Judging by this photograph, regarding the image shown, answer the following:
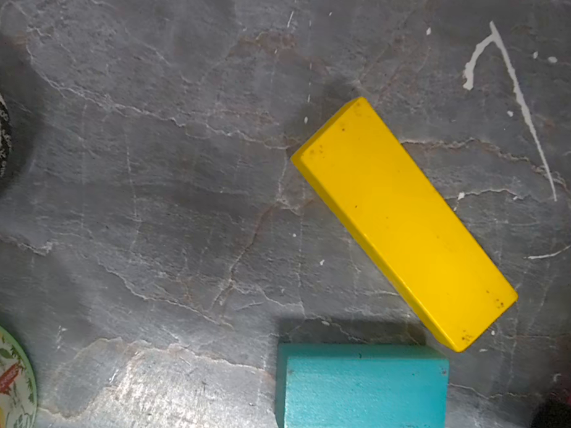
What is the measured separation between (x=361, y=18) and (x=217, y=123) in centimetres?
6.6

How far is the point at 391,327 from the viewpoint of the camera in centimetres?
17.4

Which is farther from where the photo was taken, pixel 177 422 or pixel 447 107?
pixel 447 107

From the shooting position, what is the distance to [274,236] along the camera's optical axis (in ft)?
0.531

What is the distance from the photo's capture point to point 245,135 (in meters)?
0.158

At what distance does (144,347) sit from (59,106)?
0.090 metres

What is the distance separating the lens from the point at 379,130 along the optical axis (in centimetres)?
15.5

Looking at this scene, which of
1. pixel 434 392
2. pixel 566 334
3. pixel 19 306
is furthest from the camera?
pixel 566 334

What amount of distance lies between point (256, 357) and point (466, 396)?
0.289ft

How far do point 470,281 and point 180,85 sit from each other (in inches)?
4.97

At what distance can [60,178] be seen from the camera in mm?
142

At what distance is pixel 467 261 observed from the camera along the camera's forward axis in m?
0.165

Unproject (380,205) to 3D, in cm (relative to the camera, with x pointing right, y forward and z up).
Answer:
(3.2, 15.7, 0.3)

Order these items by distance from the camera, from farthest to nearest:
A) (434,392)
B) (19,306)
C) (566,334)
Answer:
(566,334), (434,392), (19,306)

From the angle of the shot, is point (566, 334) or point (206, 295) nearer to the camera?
point (206, 295)

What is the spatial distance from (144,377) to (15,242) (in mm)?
68

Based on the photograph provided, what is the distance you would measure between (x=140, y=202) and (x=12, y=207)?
0.047m

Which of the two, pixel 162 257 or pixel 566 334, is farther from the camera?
pixel 566 334

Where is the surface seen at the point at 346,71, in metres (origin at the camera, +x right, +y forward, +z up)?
(0.021, 0.167, 0.050)

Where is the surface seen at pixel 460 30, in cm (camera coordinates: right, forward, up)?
(6.5, 17.7, 6.5)

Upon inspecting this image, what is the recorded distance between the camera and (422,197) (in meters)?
0.160

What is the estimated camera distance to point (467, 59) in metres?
0.178

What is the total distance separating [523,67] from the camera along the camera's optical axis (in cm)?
18.3
